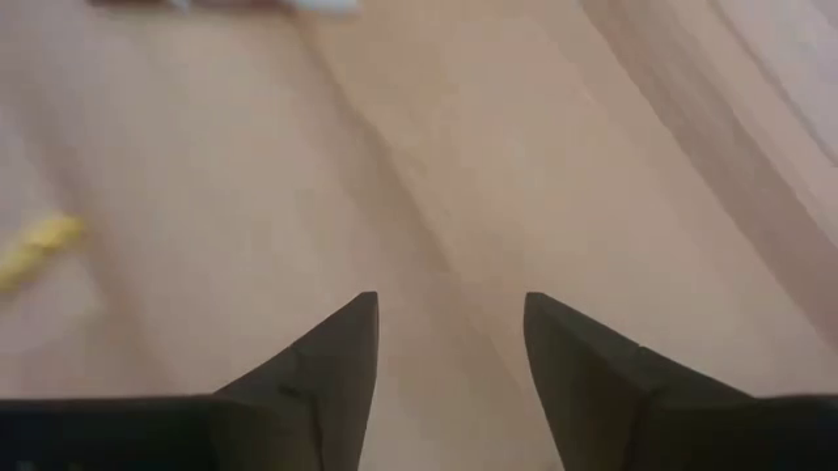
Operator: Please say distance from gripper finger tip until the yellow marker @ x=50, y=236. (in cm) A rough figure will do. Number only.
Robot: 19
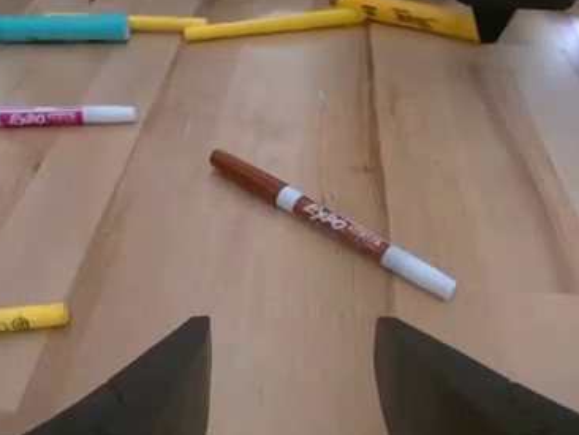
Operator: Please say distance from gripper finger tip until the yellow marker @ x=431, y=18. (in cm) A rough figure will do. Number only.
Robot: 35
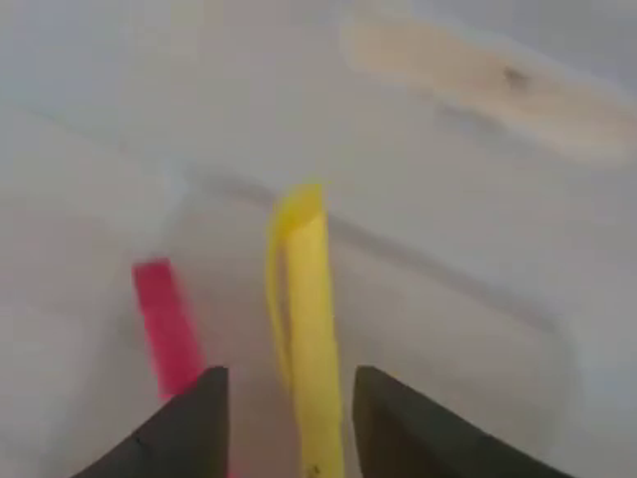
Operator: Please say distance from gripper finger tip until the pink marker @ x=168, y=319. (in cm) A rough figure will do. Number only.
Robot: 5
